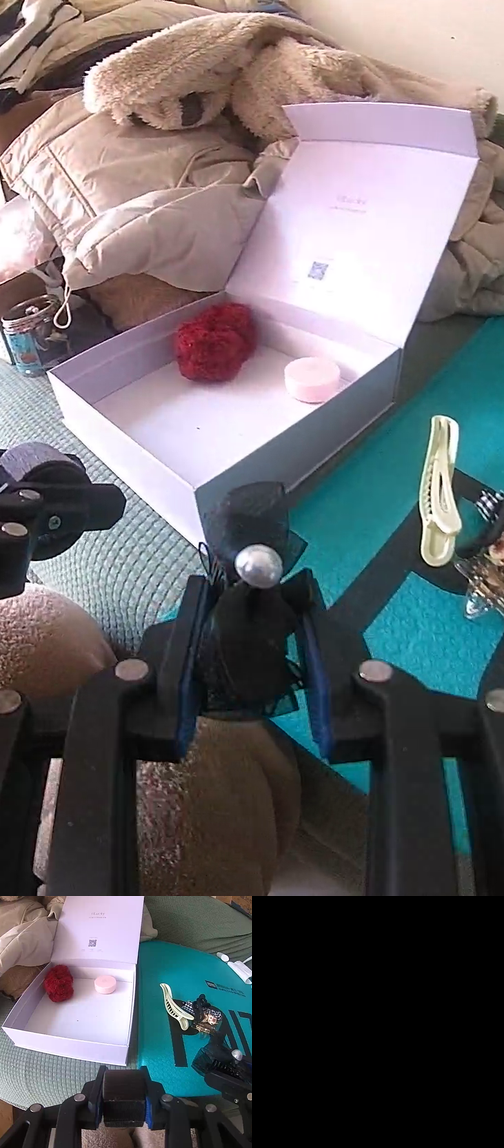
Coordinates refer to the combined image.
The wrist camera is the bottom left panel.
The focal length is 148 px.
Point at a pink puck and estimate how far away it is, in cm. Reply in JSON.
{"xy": [104, 984], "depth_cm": 32.4}
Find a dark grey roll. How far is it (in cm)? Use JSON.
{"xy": [124, 1085], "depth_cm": 9.0}
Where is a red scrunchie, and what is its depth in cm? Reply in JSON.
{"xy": [58, 987], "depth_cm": 27.7}
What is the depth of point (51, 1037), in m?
0.20
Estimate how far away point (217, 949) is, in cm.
62.1
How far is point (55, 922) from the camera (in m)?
0.29
